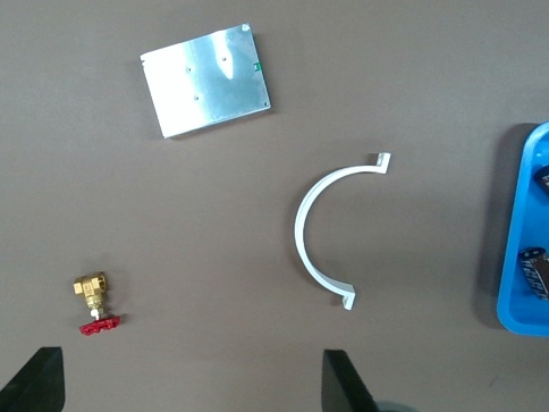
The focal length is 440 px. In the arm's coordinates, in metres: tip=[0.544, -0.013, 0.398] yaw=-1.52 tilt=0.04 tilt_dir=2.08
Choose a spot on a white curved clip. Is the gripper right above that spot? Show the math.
White curved clip: at (344, 289)
Going straight down, the gripper lands at: (223, 222)
Error right in the image ≈ 0.150 m
Error up in the image ≈ -0.084 m
Image right, in the arm's axes = (cos(yaw), sin(yaw)) = (cos(-1.52), sin(-1.52)) = (0.051, -0.999)
Image up, in the arm's axes = (-sin(yaw), cos(yaw)) = (0.999, 0.051)
Move = error right · image right + error up · image up = 0.150 · (0.051, -0.999) + (-0.084) · (0.999, 0.051) = (-0.076, -0.154) m
Target = tip + move = (0.544, -0.013) + (-0.076, -0.154) = (0.468, -0.167) m
Length of the move = √((-0.076)² + (-0.154)²) = 0.172 m
Lined up (within 0.02 m)? 0.172 ≥ 0.02, so no
